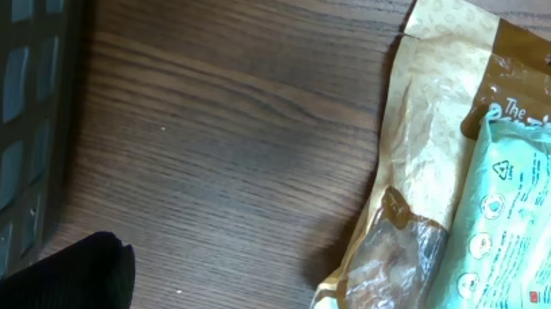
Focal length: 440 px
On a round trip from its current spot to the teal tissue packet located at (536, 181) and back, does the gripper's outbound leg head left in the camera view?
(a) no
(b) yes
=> (a)
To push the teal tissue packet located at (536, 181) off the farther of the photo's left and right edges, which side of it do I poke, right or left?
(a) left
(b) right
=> (b)
